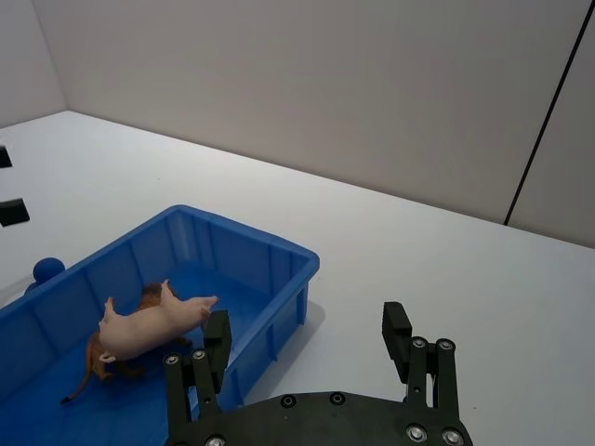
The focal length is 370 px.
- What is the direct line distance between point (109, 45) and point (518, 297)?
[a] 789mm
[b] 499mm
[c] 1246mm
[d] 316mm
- a
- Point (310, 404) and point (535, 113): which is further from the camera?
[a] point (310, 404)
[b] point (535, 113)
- b
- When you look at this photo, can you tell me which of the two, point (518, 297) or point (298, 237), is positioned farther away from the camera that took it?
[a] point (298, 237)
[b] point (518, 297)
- a
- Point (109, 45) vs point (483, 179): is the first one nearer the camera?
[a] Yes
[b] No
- b
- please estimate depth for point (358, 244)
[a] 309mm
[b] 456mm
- b
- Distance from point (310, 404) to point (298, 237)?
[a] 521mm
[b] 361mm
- b
